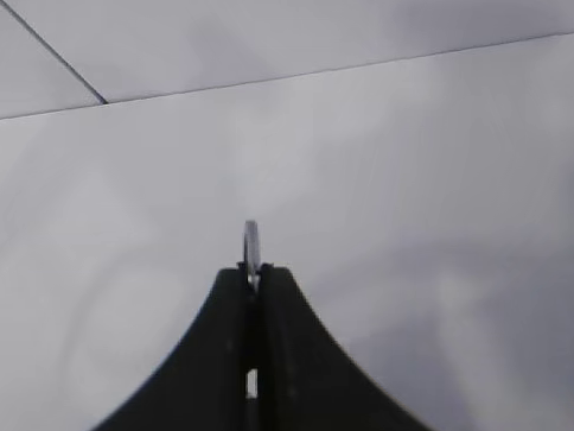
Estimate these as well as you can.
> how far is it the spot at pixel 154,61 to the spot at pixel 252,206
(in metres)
0.159 m
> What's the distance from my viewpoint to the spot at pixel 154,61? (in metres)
0.468 m
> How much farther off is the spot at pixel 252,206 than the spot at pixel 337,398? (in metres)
0.332 m
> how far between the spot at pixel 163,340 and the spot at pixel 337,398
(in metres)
0.326 m
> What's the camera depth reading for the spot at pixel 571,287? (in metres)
0.296 m
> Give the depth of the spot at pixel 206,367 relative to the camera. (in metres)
0.081 m
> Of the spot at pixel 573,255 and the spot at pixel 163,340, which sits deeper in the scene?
the spot at pixel 163,340
